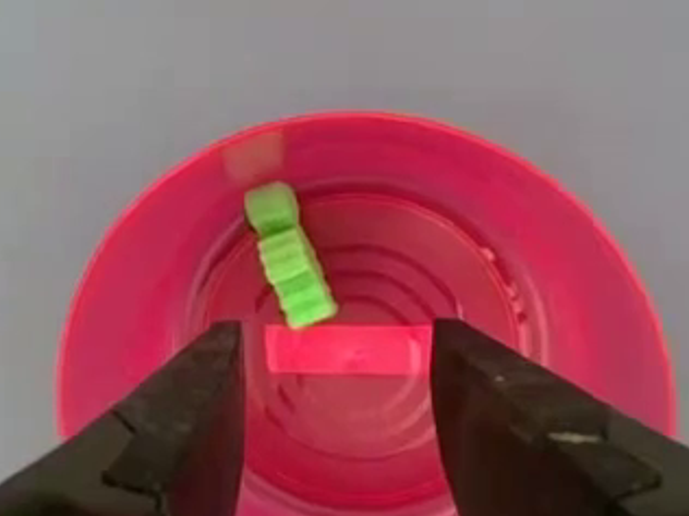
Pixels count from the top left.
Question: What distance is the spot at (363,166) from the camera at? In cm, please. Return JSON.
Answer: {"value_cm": 16.3}

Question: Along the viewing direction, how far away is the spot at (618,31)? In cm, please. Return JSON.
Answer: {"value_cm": 16.5}

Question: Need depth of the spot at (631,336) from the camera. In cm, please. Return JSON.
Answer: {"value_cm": 14.1}

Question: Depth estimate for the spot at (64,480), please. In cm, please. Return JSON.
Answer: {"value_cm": 5.9}

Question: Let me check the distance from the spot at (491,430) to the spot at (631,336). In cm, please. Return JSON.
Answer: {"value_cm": 6.6}

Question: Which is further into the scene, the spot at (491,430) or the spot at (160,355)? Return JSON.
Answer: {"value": "spot at (160,355)"}

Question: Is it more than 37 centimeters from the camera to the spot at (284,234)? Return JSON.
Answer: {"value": false}

